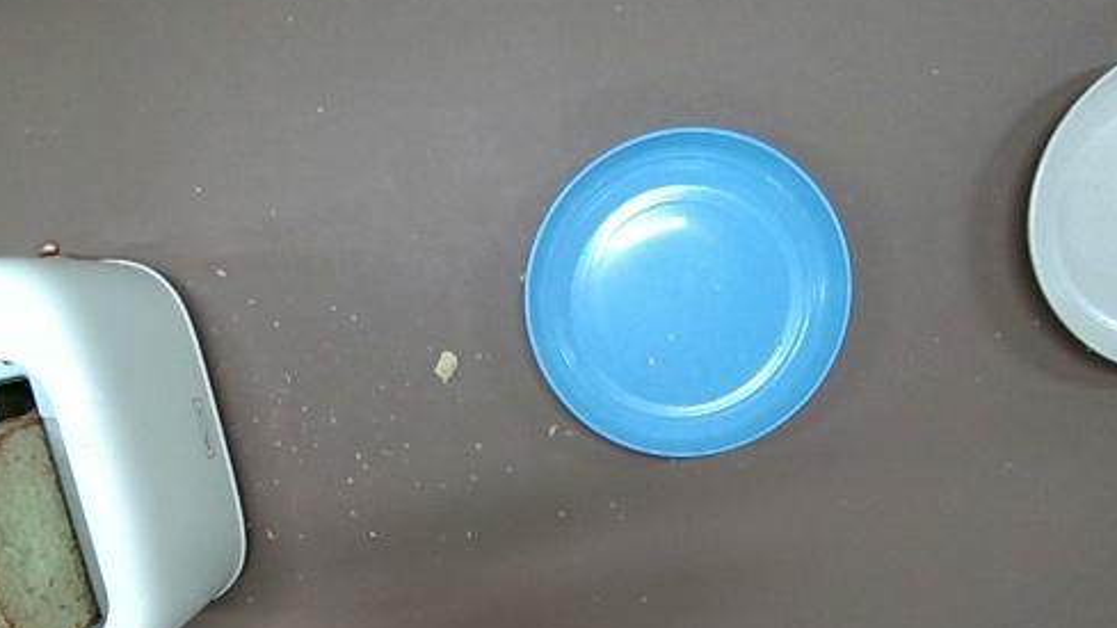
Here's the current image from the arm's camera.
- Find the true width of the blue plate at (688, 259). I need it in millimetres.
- About 198 mm, judging by the image.
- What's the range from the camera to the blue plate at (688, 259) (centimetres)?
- 55.0 cm from the camera.
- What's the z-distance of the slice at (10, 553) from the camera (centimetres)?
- Close to 39.6 cm.
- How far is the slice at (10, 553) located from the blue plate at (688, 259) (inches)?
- That's roughly 16.2 in.
